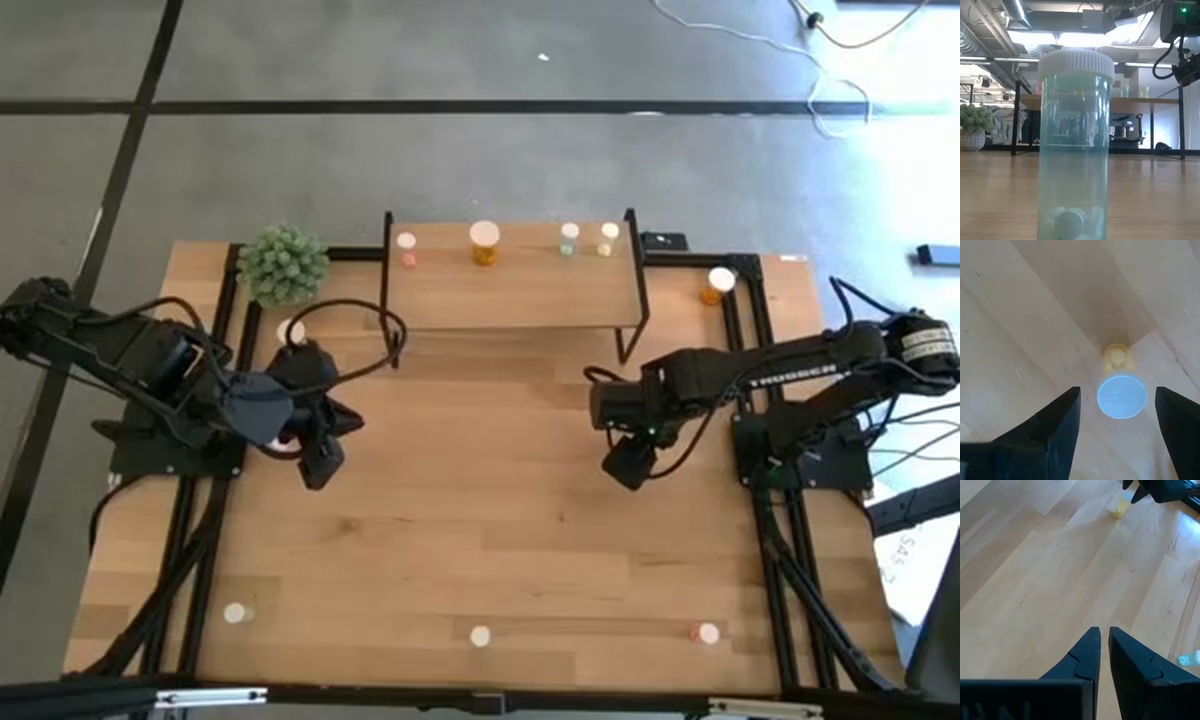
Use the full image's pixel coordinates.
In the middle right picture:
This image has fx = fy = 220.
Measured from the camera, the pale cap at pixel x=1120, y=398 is 4.3 inches away.
